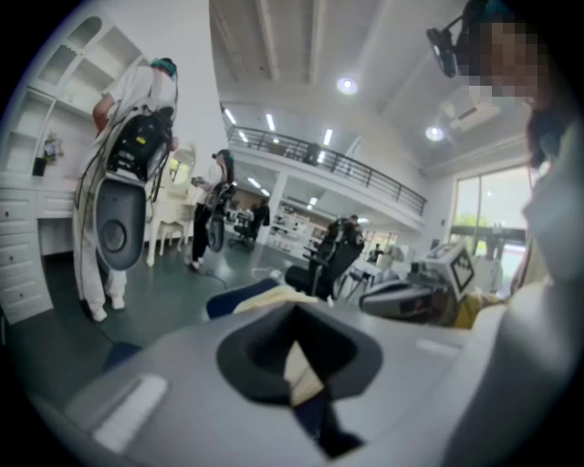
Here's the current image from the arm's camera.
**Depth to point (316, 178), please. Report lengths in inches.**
about 150.8 in

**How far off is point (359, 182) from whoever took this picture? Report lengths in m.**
about 4.074 m

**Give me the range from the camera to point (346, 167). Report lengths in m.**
about 4.140 m

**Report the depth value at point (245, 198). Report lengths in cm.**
about 704.0 cm

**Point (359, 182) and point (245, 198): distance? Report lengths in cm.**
about 559.4 cm

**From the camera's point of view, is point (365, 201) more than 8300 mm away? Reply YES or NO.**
NO

